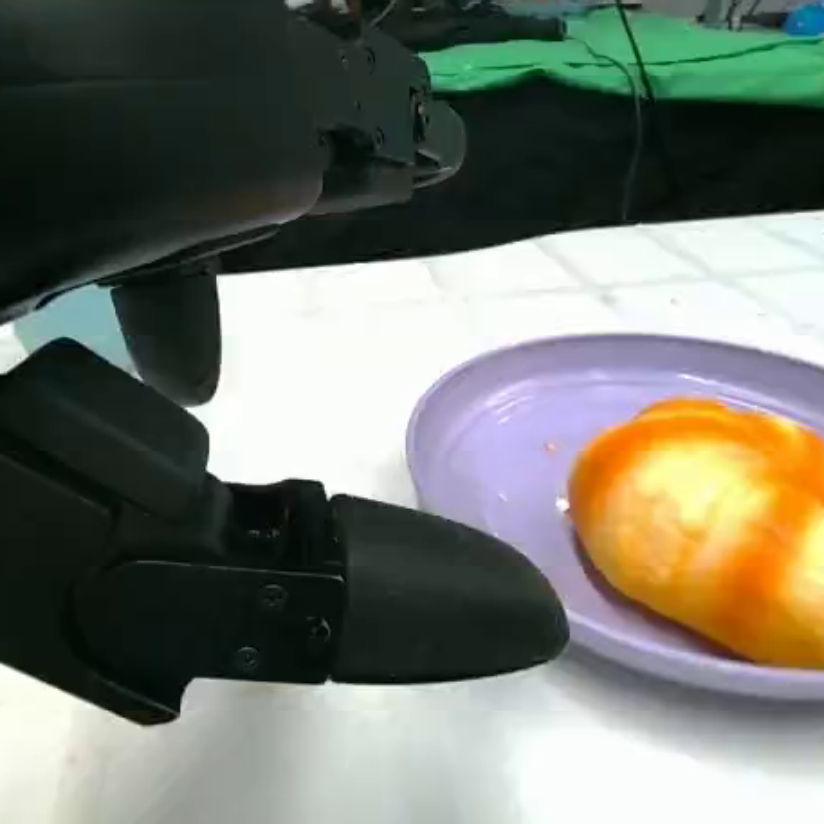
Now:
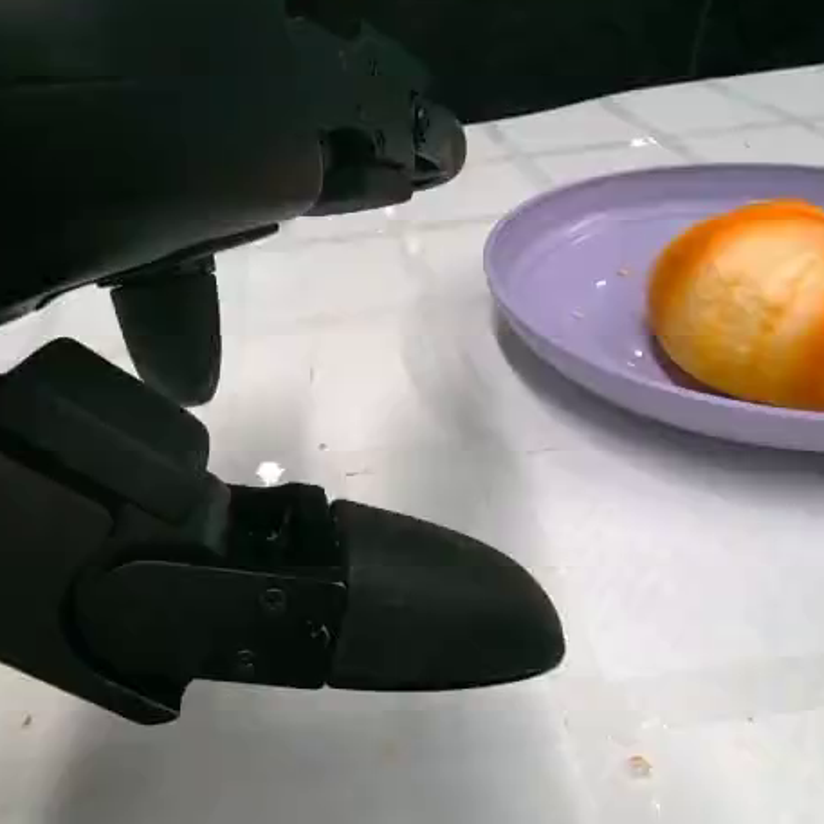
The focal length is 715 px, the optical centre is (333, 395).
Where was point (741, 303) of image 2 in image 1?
[660, 523]
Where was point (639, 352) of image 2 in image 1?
[563, 549]
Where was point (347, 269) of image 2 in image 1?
[273, 425]
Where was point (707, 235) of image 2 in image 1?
[626, 442]
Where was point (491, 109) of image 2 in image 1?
[436, 235]
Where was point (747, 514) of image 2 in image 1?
[669, 767]
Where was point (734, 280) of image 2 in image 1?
[653, 497]
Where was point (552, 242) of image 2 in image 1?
[481, 410]
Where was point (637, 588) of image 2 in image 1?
out of view
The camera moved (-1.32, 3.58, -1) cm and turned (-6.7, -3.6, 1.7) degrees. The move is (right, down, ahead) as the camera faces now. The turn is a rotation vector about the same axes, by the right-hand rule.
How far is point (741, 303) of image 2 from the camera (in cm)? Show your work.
In image 1: (660, 523)
Lens distortion: small
Corrected for the turn = (660, 523) rotated by (6.7, 3.6, -1.7) degrees = (714, 430)
Parallax in y = 430 - 303 = 127 px
Pixels from centre = 430 - 395 = 35 px
Depth = (focal length * move down - pixels from centre * move ahead) / parallax = (715 * 3.58 - 35 * (-1)) / 127 = (2559.7 - (-35)) / 127 = 2594.7 / 127 = 20.4 cm
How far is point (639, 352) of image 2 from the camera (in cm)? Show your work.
In image 1: (563, 549)
Lens distortion: small
Corrected for the turn = (563, 549) rotated by (6.7, 3.6, -1.7) degrees = (612, 458)
Parallax in y = 458 - 352 = 106 px
Pixels from centre = 458 - 395 = 63 px
Depth = (focal length * move down - pixels from centre * move ahead) / parallax = (715 * 3.58 - 63 * (-1)) / 106 = (2559.7 - (-63)) / 106 = 2622.7 / 106 = 24.7 cm
